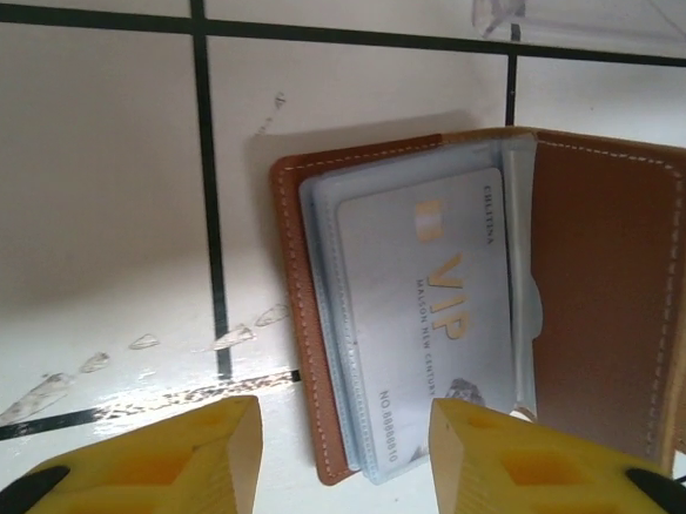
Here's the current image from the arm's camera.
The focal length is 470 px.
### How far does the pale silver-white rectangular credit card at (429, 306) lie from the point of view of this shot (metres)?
0.143 metres

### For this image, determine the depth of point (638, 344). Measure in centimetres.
11.7 centimetres

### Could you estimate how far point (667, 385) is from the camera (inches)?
4.4 inches

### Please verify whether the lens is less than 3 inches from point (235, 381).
nope

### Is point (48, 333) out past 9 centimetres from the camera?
yep

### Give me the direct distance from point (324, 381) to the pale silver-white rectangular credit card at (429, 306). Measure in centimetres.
3.9 centimetres

